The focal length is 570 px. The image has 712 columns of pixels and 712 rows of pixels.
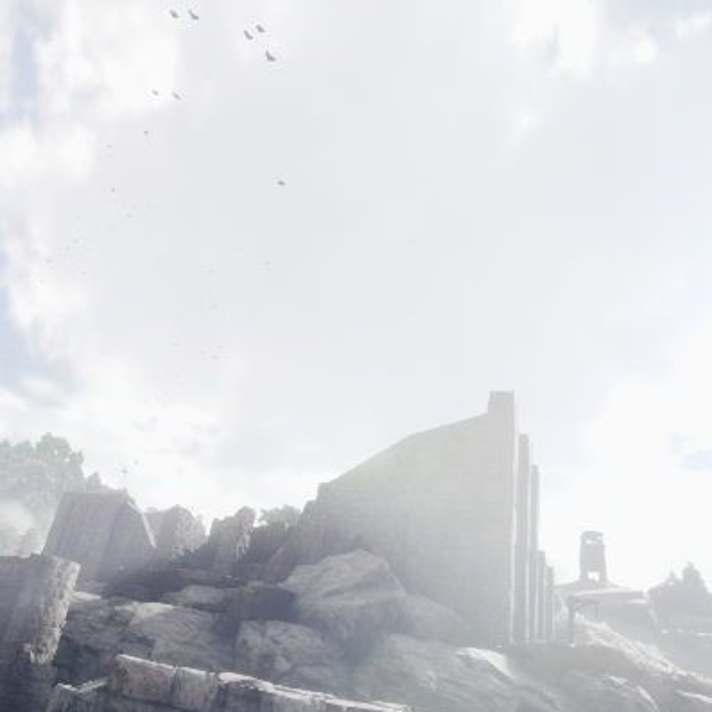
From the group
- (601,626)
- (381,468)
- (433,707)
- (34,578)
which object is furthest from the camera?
(601,626)

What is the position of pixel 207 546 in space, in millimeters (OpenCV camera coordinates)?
(-10394, 13554, 37446)

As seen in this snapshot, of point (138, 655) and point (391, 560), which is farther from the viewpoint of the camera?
point (391, 560)

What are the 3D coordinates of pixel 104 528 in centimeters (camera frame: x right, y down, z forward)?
(-1667, 1169, 3505)

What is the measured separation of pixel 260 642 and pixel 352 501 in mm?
12605

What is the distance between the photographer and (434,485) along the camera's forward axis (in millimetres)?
29483

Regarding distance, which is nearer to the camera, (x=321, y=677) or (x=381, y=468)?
(x=321, y=677)

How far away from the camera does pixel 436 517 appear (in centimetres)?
2850

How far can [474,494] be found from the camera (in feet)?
93.6

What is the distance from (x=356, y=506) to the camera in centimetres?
3028

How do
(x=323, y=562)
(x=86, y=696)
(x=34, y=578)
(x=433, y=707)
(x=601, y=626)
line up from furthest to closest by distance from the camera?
(x=601, y=626)
(x=323, y=562)
(x=34, y=578)
(x=433, y=707)
(x=86, y=696)

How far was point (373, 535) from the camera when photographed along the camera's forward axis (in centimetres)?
2908

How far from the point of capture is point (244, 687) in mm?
5783

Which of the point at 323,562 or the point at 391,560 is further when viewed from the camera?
the point at 391,560

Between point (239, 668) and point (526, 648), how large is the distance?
10474mm

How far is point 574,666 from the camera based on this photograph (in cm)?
2071

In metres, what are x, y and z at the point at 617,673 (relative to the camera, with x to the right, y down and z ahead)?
(9.61, 12.00, 21.10)

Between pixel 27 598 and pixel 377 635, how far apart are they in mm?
12520

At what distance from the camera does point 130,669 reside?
5265 mm

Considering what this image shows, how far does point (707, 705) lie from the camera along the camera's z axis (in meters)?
19.5

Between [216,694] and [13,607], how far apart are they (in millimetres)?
18075

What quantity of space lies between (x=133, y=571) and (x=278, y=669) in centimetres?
1453

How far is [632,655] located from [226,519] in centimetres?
3165
